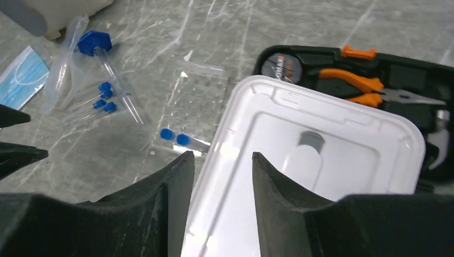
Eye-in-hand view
### Dragging a cursor across the photo from the left edge to the right edge, which would it pass first, the blue hexagonal cap at (93, 40) or the white lid at (321, 160)? Answer in JSON.
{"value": "the blue hexagonal cap"}

### Scanning this photo from bottom to top, which do you reach first, the white lid at (321, 160) or the blue hexagonal cap at (93, 40)? Answer in JSON.
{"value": "the white lid"}

### Coming at the blue hexagonal cap at (93, 40) from the same side as the white lid at (321, 160): is that the left or right in the camera image? Answer in JSON.
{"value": "right"}

